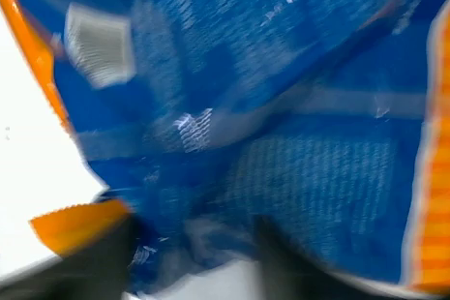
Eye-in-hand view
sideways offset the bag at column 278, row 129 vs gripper Right 3.8 centimeters
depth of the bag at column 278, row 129 17.7 centimeters
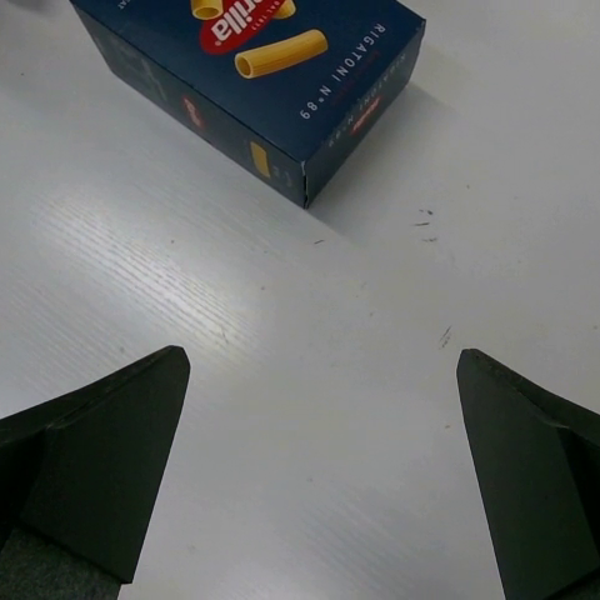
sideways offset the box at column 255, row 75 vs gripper Left 4.9 centimeters
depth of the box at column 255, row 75 31.0 centimeters
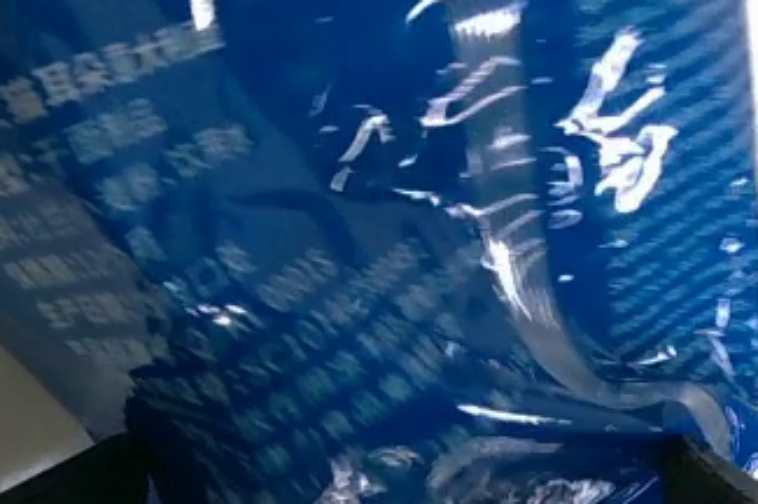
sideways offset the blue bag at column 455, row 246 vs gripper Right 0.9 centimeters
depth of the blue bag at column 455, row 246 12.1 centimeters
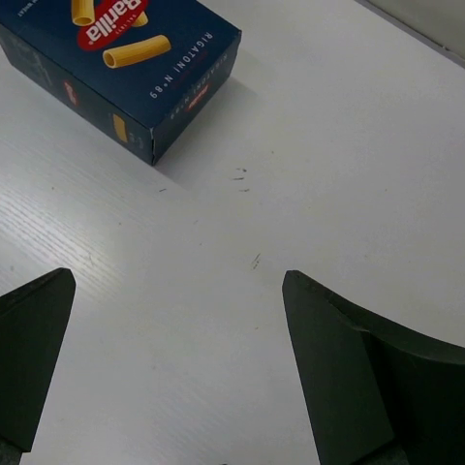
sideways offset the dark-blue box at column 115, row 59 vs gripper Left 6.2 centimeters
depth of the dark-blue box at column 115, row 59 33.1 centimeters
